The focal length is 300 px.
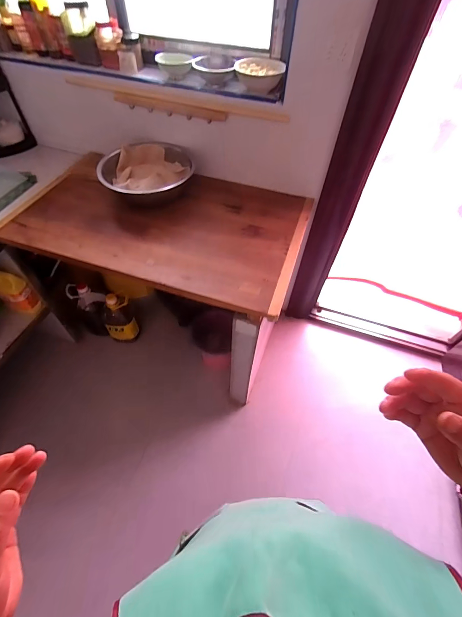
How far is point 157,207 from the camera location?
3.318ft

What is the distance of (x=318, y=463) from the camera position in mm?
1280

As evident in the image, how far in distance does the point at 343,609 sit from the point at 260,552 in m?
0.06

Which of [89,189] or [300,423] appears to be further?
[300,423]

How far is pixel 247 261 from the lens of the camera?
935 mm

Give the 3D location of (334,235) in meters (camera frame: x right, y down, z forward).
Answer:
(0.436, -0.306, 1.253)

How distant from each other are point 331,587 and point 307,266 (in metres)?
1.28

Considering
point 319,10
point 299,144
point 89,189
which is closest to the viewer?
point 319,10

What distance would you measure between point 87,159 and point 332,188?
1.08m

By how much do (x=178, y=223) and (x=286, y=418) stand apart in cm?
97.2

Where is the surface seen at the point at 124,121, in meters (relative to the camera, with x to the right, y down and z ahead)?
(-0.498, -0.876, 1.400)

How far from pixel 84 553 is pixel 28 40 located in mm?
2101

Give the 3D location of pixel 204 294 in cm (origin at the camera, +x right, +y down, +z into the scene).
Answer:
(-7.6, -4.0, 87.2)

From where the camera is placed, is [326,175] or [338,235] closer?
[326,175]

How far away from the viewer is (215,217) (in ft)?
3.33

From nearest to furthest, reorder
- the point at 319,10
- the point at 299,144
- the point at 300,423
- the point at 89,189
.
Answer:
the point at 319,10 → the point at 299,144 → the point at 89,189 → the point at 300,423

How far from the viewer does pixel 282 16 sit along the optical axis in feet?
2.96

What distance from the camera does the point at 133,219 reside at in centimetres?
101.2

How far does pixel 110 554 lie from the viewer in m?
1.32

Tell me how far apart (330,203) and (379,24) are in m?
0.49

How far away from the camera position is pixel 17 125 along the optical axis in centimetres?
133.5

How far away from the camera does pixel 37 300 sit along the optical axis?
1244mm

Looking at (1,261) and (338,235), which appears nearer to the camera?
(1,261)
